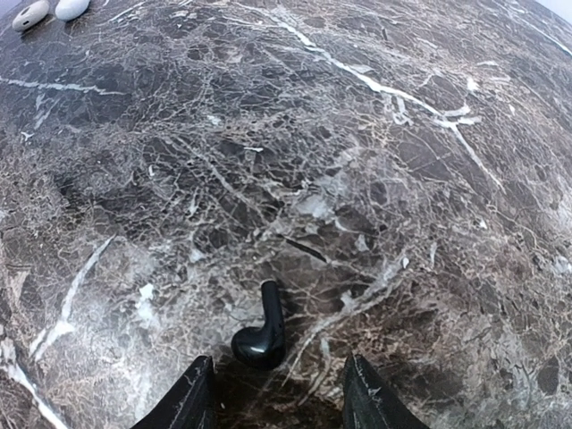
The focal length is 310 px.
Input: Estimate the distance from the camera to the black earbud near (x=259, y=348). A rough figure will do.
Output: 9 cm
